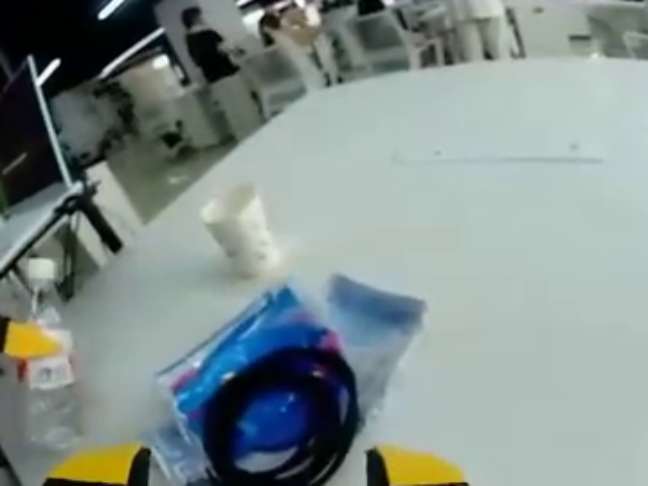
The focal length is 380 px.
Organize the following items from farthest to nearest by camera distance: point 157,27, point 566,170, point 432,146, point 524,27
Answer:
point 157,27 > point 524,27 > point 432,146 > point 566,170

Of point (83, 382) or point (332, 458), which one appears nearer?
point (332, 458)

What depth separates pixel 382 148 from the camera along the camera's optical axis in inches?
23.15

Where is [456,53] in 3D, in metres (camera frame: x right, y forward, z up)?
(1.069, 2.549, 1.440)

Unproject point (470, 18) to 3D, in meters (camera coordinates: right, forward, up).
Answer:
(1.079, 2.164, 1.525)

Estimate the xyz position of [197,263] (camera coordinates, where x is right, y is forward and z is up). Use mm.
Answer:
(-163, 473, -26)

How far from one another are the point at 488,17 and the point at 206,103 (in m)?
2.869

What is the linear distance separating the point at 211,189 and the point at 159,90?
4208mm

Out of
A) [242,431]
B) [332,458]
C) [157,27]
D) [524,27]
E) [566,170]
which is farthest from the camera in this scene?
[157,27]

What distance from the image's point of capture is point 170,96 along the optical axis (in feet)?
13.586

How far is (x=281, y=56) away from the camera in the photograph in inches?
101.72

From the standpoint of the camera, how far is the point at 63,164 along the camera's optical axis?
0.481 m

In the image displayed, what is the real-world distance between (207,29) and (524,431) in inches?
143.68

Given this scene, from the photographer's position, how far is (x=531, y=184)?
1.258 feet

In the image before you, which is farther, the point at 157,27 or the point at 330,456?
the point at 157,27

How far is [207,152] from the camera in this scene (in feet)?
12.908

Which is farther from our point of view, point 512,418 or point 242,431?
point 242,431

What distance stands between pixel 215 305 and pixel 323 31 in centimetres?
339.6

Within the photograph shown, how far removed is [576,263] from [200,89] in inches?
158.16

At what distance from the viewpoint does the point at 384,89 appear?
35.73 inches

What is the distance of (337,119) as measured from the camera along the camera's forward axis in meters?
0.799

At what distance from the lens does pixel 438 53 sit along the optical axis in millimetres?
2562

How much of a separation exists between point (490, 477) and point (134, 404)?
299mm
